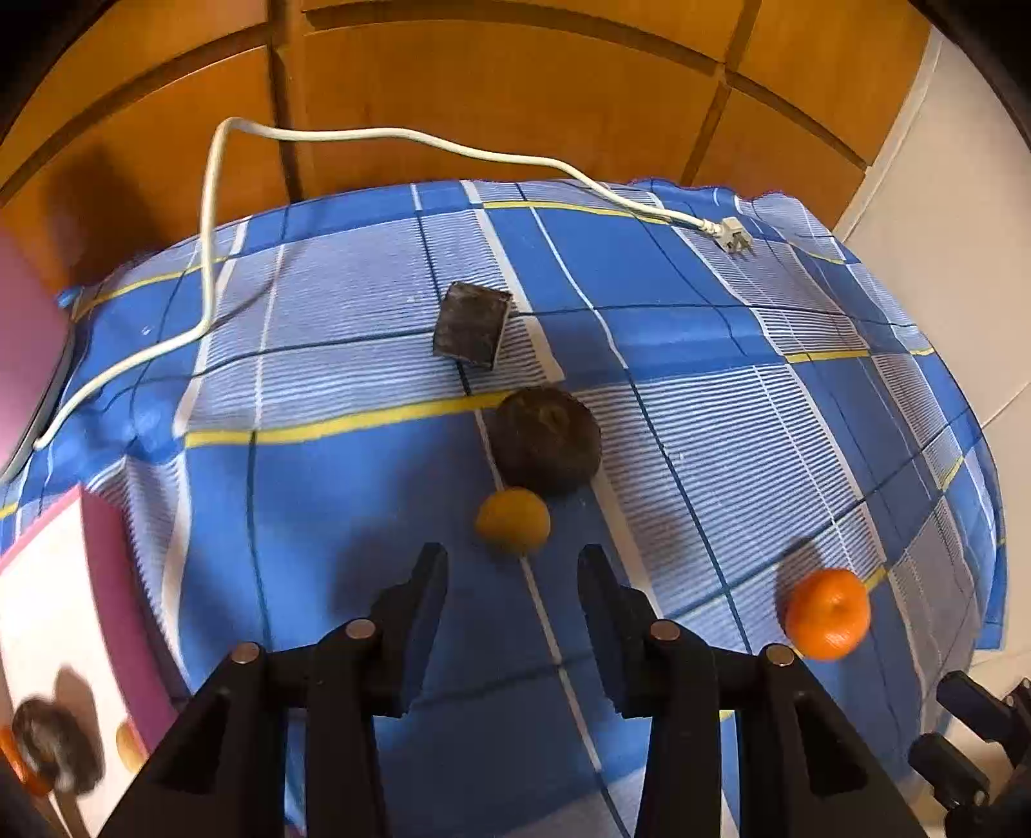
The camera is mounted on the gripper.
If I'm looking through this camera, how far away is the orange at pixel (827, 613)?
About 11.1 centimetres from the camera.
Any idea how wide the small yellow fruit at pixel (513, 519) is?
Maybe 2.4 centimetres.
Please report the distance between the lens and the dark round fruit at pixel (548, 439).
Estimated at 14.0 centimetres.
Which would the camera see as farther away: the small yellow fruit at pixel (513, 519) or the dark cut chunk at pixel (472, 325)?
The farther one is the dark cut chunk.
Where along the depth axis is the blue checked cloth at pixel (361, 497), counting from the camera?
Looks like 13.9 centimetres.
